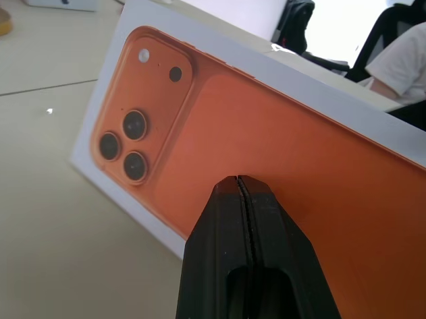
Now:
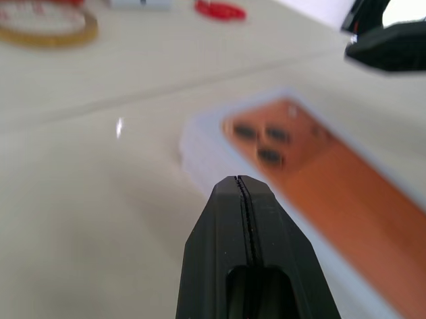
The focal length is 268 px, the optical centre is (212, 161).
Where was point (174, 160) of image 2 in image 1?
hidden
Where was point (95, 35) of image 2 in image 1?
[9, 30]
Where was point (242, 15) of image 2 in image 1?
hidden
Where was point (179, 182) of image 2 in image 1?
hidden
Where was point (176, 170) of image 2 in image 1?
hidden
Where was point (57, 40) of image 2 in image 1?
out of view
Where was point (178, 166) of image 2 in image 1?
hidden
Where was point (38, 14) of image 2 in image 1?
out of view
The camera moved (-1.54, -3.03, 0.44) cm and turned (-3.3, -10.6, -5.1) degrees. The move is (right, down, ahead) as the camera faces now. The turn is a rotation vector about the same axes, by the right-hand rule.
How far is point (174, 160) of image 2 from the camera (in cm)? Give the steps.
Match in image 1: hidden, so can't triangulate
Estimated depth ≈ 19.1 cm
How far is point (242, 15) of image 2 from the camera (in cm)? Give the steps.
Match in image 1: hidden, so can't triangulate
Estimated depth ≈ 50.3 cm
